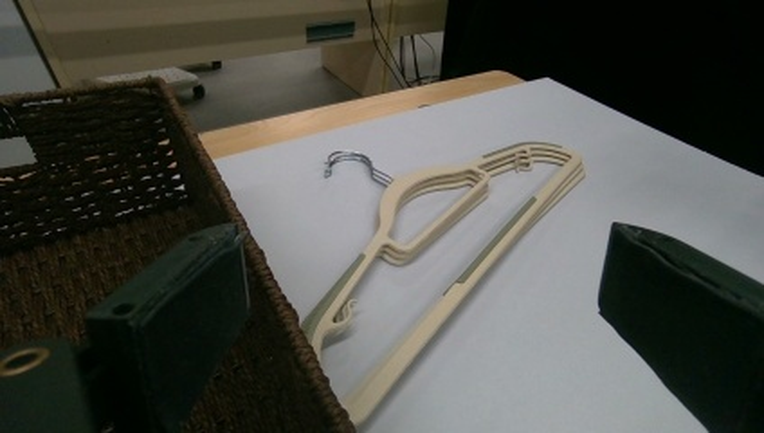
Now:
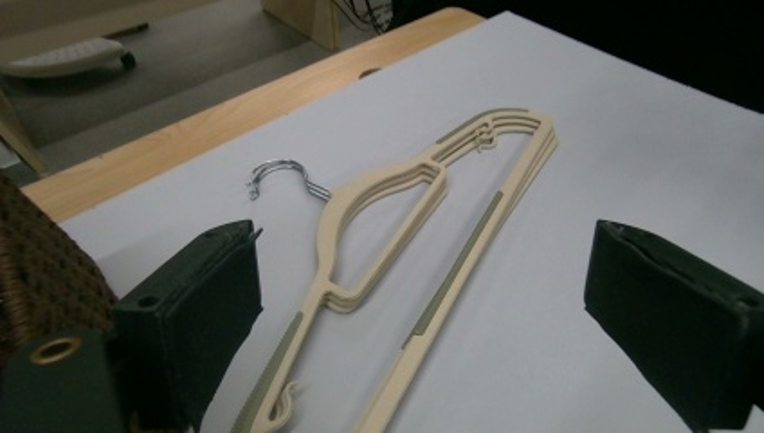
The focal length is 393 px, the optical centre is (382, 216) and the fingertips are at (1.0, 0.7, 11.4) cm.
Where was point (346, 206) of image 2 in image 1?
[404, 189]
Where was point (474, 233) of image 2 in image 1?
[510, 223]
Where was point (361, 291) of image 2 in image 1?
[413, 247]
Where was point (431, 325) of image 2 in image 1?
[469, 280]
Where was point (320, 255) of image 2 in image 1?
[381, 218]
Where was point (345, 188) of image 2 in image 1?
[404, 177]
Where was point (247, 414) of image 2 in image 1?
[314, 315]
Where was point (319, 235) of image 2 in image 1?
[381, 205]
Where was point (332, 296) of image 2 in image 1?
[388, 248]
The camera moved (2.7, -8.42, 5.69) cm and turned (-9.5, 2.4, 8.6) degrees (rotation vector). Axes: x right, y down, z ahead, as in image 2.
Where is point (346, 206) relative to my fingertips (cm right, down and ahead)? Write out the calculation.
Same point in image 1: (404, 189)
Lens distortion: small
With the camera's turn undone = (404, 189) rotated by (9.5, -2.4, -8.6) degrees = (379, 121)
Disparity in y = 121 - 206 = -85 px
Pixels from centre = 121 - 216 = -95 px
Depth = (focal length * move down - pixels from centre * move ahead) / disparity = (393 * (-8.42) - (-95) * 5.69) / (-85) = (-3309.06 - (-540.55)) / (-85) = -2768.51 / (-85) = 32.6 cm
Right of the camera = (x - centre x) * depth / focal length = (346 - 382) * 32.6 / 393 = -3.0 cm
Down from the camera = (y - centre y) * depth / focal length = (206 - 216) * 32.6 / 393 = -0.8 cm
Offset = (right, down, depth) - fingertips = (-3.0, -0.8, 32.6) - (1.0, 0.7, 11.4) = (-4.0, -1.5, 21.2) cm
Between the fingers? no
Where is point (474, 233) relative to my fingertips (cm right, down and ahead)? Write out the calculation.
Same point in image 1: (510, 223)
Lens distortion: small
With the camera's turn undone = (510, 223) rotated by (9.5, -2.4, -8.6) degrees = (489, 140)
Disparity in y = 140 - 233 = -93 px
Pixels from centre = 140 - 216 = -76 px
Depth = (focal length * move down - pixels from centre * move ahead) / disparity = (393 * (-8.42) - (-76) * 5.69) / (-93) = (-3309.06 - (-432.44)) / (-93) = -2876.62 / (-93) = 30.9 cm
Right of the camera = (x - centre x) * depth / focal length = (474 - 382) * 30.9 / 393 = 7.2 cm
Down from the camera = (y - centre y) * depth / focal length = (233 - 216) * 30.9 / 393 = 1.3 cm
Offset = (right, down, depth) - fingertips = (7.2, 1.3, 30.9) - (1.0, 0.7, 11.4) = (6.2, 0.6, 19.5) cm
Between the fingers? no
